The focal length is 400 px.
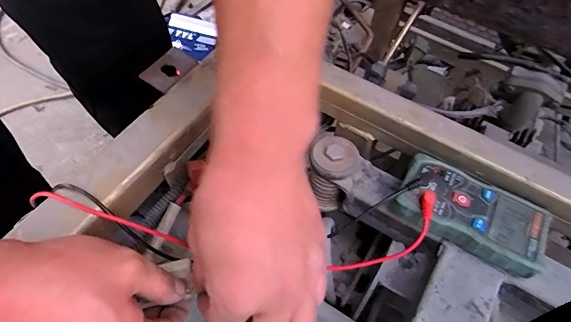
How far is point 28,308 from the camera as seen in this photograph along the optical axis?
7.85 inches

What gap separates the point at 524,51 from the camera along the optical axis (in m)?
0.431

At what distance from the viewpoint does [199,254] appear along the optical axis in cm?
21.8

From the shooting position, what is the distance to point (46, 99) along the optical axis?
0.928 metres

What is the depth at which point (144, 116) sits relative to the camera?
0.326 metres

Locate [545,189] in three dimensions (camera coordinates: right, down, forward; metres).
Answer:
(0.197, 0.021, 0.300)

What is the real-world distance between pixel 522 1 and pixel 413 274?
22.3cm

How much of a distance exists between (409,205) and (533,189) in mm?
95

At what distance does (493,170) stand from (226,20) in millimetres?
239

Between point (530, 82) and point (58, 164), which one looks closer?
point (530, 82)

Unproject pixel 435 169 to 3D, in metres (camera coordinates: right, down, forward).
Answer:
(0.124, 0.007, 0.326)

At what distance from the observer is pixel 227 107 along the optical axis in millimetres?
201

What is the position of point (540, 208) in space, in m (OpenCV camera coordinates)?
(0.197, 0.036, 0.306)

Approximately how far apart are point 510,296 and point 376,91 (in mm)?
199

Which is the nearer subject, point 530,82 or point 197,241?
point 197,241

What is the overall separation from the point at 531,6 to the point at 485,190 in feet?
0.447

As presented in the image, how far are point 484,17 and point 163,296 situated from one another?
285 millimetres

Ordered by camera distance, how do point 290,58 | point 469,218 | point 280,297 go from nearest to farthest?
1. point 290,58
2. point 280,297
3. point 469,218

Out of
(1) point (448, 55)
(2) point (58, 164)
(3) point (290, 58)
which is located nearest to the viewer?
(3) point (290, 58)

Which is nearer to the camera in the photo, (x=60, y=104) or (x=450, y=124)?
(x=450, y=124)

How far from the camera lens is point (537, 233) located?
0.294m

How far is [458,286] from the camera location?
297mm

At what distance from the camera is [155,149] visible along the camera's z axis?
1.029ft
